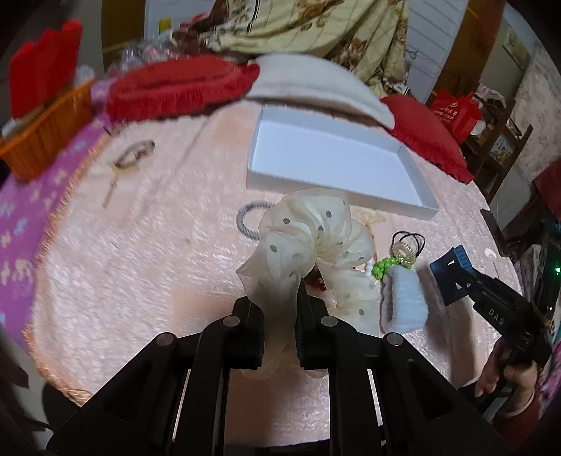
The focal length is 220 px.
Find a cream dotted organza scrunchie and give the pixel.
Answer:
(312, 232)

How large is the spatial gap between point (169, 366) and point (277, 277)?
0.209 ft

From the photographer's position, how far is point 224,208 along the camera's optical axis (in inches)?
10.40

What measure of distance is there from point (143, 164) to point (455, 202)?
66.4 cm

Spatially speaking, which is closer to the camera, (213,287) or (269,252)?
(269,252)

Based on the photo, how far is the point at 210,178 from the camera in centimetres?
28.9

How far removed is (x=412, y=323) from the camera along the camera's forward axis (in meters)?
0.182

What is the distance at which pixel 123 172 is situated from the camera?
26.9cm

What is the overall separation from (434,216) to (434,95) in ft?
4.162

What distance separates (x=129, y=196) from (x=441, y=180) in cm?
67.3

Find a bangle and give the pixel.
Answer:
[135, 156]

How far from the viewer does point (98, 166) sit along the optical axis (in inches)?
10.54

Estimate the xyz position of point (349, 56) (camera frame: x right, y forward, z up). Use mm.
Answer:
(334, 729, 812)

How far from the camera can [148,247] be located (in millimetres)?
214

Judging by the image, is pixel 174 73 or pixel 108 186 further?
pixel 174 73

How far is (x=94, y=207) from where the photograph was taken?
0.225m

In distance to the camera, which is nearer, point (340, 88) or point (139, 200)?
point (139, 200)

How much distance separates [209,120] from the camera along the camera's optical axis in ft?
1.199

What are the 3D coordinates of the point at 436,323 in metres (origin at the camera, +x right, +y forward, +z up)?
(0.218, 0.217, -0.129)
